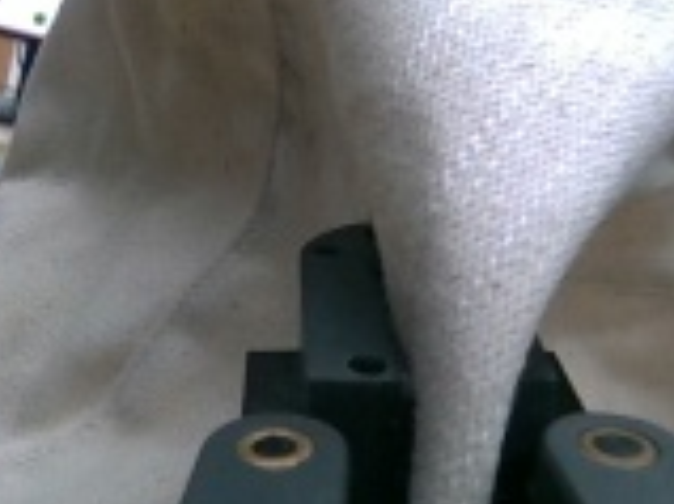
For this image, determine the depth of the hat at (413,146). Report lengths in inches. Format: JSON Answer: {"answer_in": 3.7}
What's the camera depth reading for the point at (493,150), in inches? Format: JSON Answer: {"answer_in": 3.6}
how far away is the point at (502,184) from the camera in this shot
Report lengths in inches. Format: JSON Answer: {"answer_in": 3.6}
Quick check: how far is the hat at (413,146) from the point at (570,120), in inches? Format: JSON Answer: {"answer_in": 0.7}
What depth would a depth sensor at the camera report for the point at (421,315), in inches? Format: JSON Answer: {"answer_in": 3.5}
Determine the distance from the point at (421,315) to the point at (396,315). Report lengths in inches. Format: JSON Answer: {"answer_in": 0.2}
From this vantage point, how far off is the point at (561,78), in inches? Format: JSON Answer: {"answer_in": 3.8}
